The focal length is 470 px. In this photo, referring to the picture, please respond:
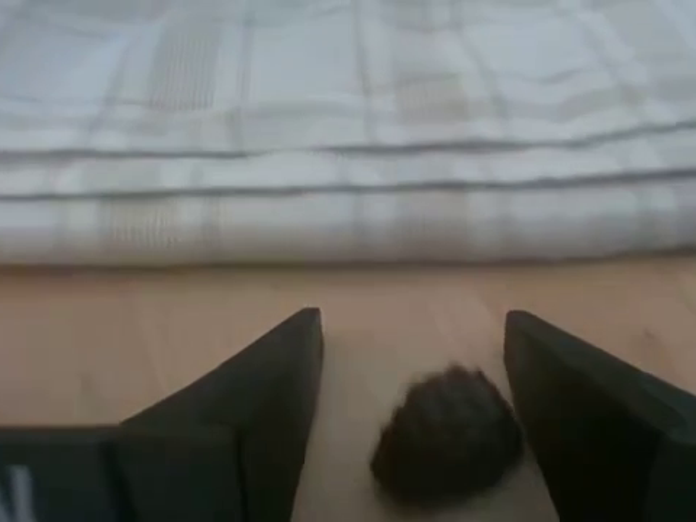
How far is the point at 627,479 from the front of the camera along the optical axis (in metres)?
0.06

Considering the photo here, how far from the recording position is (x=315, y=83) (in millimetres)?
123

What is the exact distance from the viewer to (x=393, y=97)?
11.8cm

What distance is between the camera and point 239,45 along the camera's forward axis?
0.13 m

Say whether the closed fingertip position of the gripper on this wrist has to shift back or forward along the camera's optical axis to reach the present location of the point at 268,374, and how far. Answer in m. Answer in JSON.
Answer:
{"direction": "back", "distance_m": 0.036}

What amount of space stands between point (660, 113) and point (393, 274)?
0.07 m

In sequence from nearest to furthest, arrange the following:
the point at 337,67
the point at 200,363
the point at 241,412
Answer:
the point at 241,412, the point at 200,363, the point at 337,67

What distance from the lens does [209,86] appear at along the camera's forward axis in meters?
0.12

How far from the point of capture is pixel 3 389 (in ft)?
0.33

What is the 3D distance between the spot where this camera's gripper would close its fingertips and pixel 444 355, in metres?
0.01

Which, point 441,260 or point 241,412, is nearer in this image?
point 241,412

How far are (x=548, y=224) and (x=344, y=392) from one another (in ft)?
0.20

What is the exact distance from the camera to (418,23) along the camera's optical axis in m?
0.14

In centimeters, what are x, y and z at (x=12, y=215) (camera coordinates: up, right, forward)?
(1.1, -7.8, 11.2)

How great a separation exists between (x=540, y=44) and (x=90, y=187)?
0.399ft

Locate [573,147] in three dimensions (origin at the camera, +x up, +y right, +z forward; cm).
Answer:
(2.7, 5.4, 10.9)

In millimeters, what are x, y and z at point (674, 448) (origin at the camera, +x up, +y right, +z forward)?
(-23, 39, 54)

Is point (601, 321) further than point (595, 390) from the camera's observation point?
Yes

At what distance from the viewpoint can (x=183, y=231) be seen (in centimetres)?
11.0

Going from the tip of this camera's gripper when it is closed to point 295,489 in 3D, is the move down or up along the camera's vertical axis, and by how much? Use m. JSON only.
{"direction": "down", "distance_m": 0.024}

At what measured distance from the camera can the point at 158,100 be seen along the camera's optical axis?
122 millimetres

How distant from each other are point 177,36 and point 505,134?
9.7 cm

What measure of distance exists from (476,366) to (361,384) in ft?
0.08

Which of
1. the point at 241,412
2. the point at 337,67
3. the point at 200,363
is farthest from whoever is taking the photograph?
the point at 337,67

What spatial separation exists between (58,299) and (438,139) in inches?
3.78

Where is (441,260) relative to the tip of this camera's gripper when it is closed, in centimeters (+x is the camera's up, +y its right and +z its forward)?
(1.8, 0.6, 0.2)

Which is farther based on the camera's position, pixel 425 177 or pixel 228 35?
pixel 228 35
